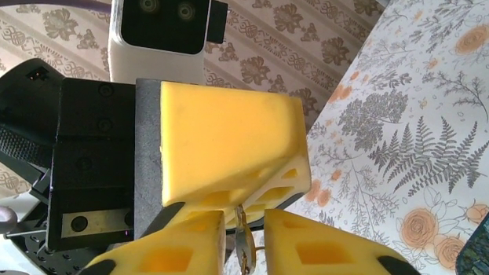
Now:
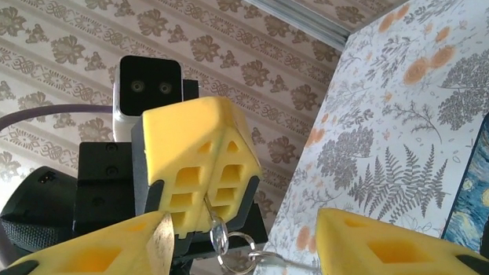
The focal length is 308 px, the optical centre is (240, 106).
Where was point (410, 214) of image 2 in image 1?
[434, 188]
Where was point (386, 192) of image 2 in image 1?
[411, 162]
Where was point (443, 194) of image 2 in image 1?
[478, 174]
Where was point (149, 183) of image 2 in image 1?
moved
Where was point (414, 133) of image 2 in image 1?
[457, 106]
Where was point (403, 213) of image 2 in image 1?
[427, 185]
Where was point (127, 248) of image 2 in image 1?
on the gripper
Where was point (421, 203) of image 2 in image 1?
[450, 179]
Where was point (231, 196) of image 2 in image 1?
moved
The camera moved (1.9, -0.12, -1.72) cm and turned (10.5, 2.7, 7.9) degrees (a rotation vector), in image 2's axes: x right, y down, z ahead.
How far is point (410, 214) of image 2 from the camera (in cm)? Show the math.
In image 1: (434, 188)
Lens distortion: small
With the camera's turn undone = (434, 188) rotated by (-10.5, -2.7, -7.9) degrees = (439, 220)
Shift in x = 439 - 410 = 29 px
Pixels from centre = 439 - 240 = 199 px
Depth = (focal length × move right - pixels from centre × move ahead) / shift = (308 × 1.9 - 199 × (-1.72)) / 29 = (585.2 - (-342.28)) / 29 = 927.48 / 29 = 32.0 cm
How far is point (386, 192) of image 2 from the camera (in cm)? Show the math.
In image 1: (411, 162)
Lens distortion: small
With the camera's turn undone = (411, 162) rotated by (-10.5, -2.7, -7.9) degrees = (410, 196)
Shift in x = 410 - 386 = 24 px
Pixels from centre = 410 - 240 = 170 px
Depth = (focal length × move right - pixels from centre × move ahead) / shift = (308 × 1.9 - 170 × (-1.72)) / 24 = (585.2 - (-292.4)) / 24 = 877.6 / 24 = 36.6 cm
